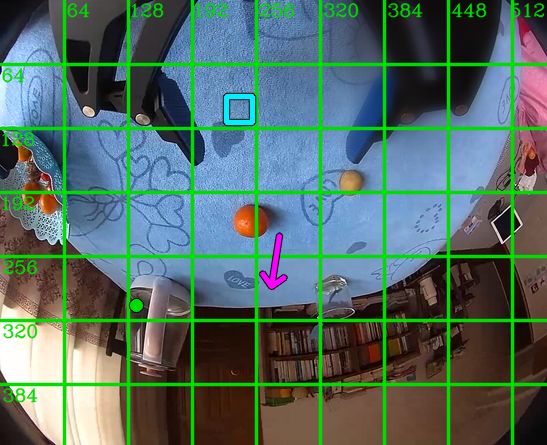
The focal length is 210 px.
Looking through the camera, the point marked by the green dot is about 333 mm away.
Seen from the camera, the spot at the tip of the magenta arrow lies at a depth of 402 mm.
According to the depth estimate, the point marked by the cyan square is 157 mm from the camera.
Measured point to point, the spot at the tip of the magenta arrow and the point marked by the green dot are 286 mm apart.
